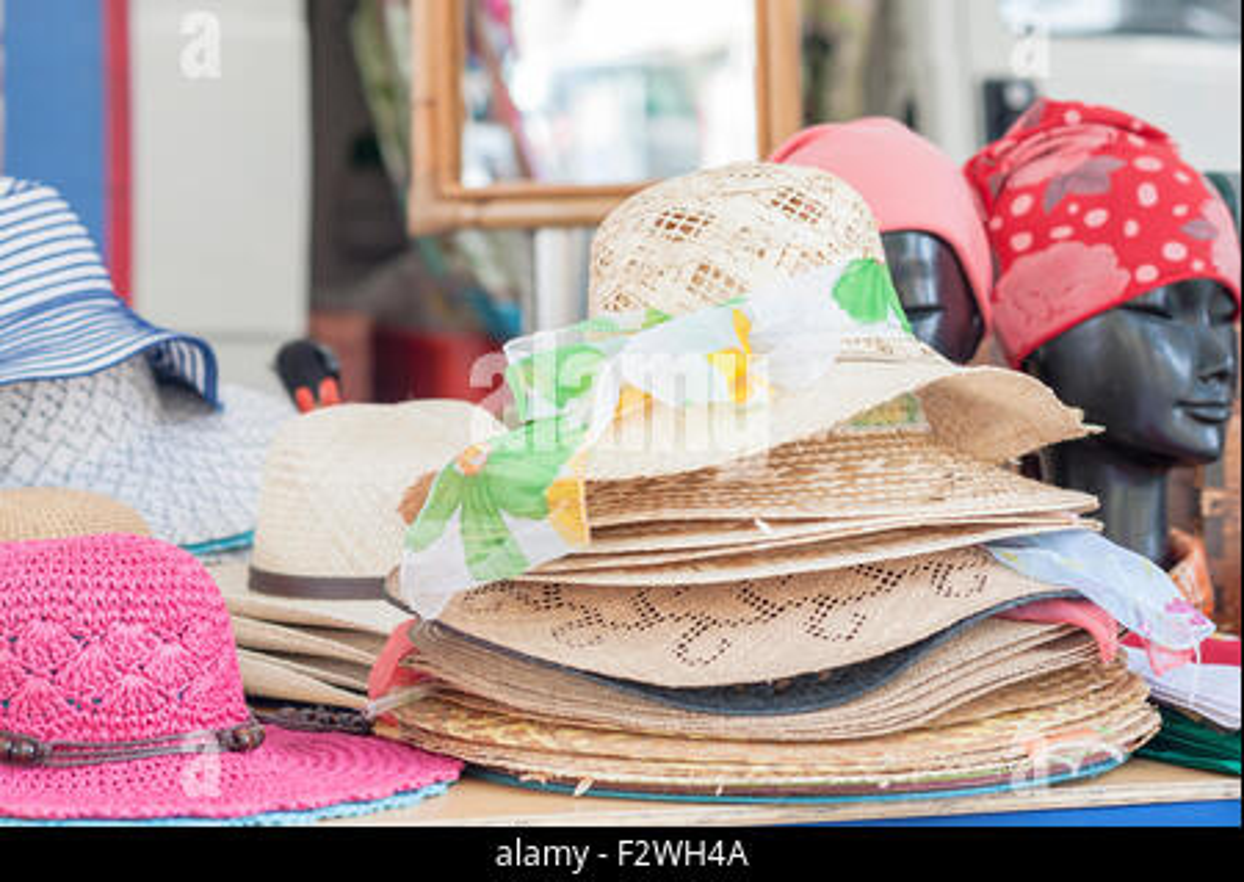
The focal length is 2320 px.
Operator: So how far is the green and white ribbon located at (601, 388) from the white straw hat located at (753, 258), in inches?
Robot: 5.5
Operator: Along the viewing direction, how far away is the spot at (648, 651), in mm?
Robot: 1282
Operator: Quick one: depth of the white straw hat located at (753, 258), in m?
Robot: 1.349
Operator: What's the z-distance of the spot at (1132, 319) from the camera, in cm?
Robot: 166.4
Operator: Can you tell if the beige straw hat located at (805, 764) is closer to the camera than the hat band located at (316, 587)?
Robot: Yes
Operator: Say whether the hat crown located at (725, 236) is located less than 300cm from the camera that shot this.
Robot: Yes
